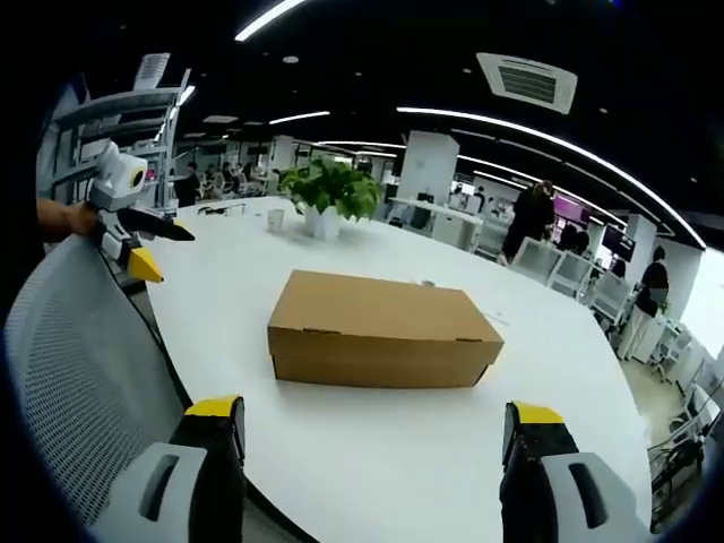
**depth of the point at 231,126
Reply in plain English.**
4.39 m or so.

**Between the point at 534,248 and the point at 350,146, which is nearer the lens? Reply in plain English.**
The nearer one is the point at 534,248.

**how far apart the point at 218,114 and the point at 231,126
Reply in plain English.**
Approximately 0.69 m.

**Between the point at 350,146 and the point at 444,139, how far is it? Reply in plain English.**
roughly 2.41 m

